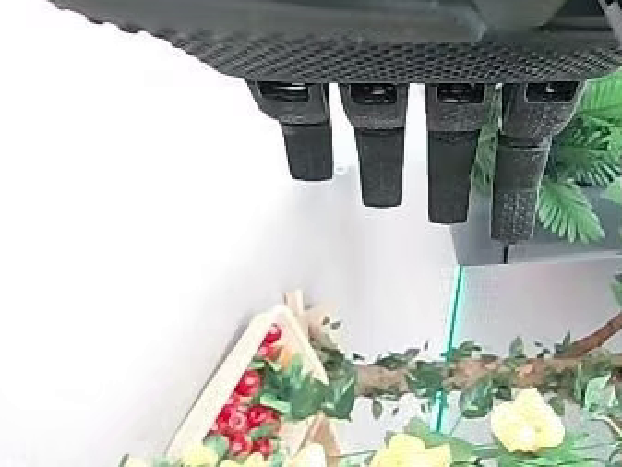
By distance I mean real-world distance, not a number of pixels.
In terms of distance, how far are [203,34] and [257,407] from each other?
4.149 feet

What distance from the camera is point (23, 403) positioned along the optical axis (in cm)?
86.5

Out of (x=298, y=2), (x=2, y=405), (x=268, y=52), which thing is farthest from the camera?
(x=2, y=405)

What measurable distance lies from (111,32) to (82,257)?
0.428 metres

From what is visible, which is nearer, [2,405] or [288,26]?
[288,26]

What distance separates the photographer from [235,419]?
1.226 metres

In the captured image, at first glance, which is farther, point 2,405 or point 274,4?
point 2,405

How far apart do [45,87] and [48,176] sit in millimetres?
142

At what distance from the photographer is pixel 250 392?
1.275 m

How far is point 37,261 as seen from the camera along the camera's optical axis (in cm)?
92.0

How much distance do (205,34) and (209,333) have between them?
1259mm

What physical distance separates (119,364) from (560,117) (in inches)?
40.10

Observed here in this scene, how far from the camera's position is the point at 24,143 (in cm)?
93.2

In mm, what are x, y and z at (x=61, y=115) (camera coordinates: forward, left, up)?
(999, 394, 190)

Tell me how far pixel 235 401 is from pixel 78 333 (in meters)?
0.401

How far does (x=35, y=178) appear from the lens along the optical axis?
0.941 m

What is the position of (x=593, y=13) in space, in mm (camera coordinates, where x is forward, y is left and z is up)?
(65, -35, 27)

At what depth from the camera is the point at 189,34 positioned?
7.0 cm

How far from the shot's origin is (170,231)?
1.208 meters

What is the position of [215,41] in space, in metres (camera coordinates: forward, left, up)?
(0.076, 0.012, 0.025)

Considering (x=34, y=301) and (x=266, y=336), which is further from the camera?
(x=266, y=336)

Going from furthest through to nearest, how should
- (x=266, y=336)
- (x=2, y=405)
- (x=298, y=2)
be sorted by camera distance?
(x=266, y=336)
(x=2, y=405)
(x=298, y=2)

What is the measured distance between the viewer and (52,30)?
1004 millimetres
